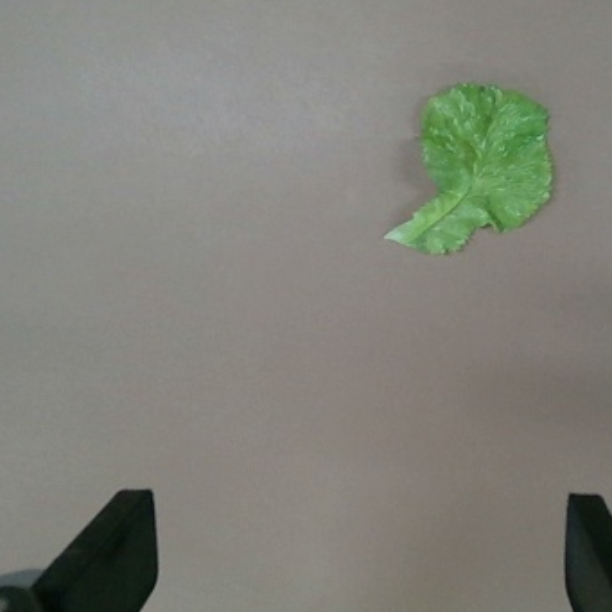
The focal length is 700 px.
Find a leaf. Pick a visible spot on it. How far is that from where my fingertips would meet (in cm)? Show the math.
Where the fingertips would meet: pixel (360, 532), depth ≈ 16.4 cm
Leaf: pixel (483, 131), depth ≈ 59.3 cm
Forward = object depth - fingertip depth = 59.3 - 16.4 = 42.9 cm
Right of the fingertips ≈ 7.8 cm
Down from the fingertips ≈ -18.0 cm
Total distance = √(forward² + right² + down²) = √(42.9² + 7.8² + (-18.0)²) = 47.2 cm
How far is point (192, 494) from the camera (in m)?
0.664
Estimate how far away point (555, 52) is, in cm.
59.2
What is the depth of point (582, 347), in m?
0.625
